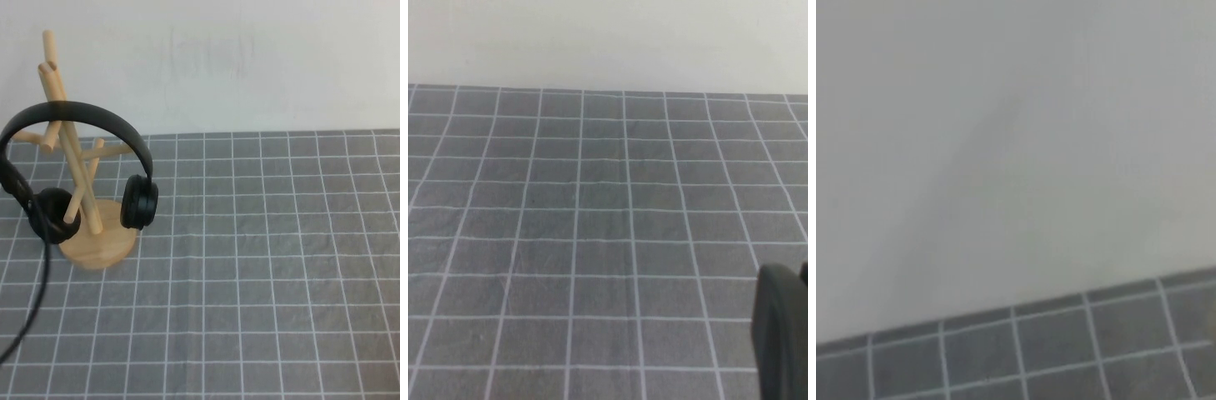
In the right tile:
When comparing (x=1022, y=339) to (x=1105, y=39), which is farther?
(x=1022, y=339)

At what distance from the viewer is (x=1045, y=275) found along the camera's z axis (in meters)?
0.593

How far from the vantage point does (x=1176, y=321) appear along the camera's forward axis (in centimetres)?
57.8

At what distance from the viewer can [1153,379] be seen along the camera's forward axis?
0.544 m

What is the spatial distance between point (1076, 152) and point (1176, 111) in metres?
0.064

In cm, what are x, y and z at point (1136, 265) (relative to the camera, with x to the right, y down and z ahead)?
(8.5, 4.7, 59.8)

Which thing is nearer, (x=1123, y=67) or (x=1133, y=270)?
(x=1123, y=67)

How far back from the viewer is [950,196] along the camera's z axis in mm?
535

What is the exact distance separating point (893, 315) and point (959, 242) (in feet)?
0.271

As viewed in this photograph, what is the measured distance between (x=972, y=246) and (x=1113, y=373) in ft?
0.413

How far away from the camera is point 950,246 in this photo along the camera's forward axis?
1.846 feet

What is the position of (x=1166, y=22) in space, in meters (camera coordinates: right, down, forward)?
(0.083, -0.097, 0.477)

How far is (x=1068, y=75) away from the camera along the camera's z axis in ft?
1.606

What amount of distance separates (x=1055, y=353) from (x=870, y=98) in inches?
8.55

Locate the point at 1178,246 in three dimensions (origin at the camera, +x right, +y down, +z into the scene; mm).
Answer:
(113, 32, 590)

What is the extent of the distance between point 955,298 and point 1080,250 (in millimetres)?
96

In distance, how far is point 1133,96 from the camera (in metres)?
0.505

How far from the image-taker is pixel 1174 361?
1.812 feet

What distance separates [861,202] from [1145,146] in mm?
181

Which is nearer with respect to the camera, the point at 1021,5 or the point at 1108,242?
the point at 1021,5

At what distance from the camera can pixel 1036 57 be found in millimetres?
480
